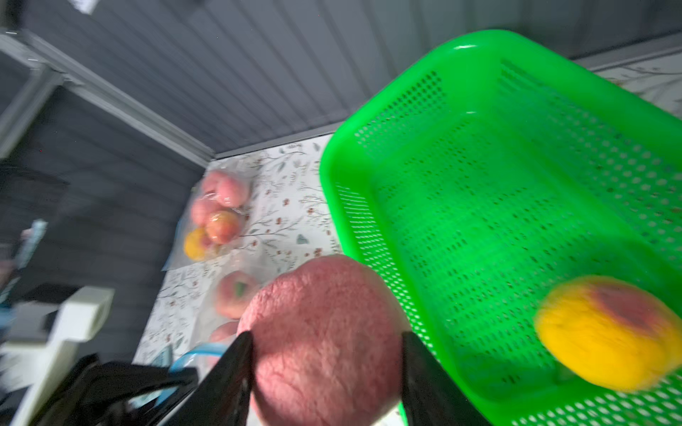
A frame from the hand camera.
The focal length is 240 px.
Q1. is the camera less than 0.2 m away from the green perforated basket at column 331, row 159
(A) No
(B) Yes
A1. (A)

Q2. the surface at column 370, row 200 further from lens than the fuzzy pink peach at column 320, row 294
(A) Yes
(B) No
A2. (A)

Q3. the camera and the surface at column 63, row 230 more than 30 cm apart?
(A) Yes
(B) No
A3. (A)

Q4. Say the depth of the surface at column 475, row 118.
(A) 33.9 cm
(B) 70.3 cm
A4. (A)

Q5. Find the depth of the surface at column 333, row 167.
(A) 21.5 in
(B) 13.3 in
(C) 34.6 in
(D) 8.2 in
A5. (B)

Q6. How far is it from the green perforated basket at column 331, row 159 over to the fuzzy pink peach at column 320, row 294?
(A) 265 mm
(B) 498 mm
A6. (A)

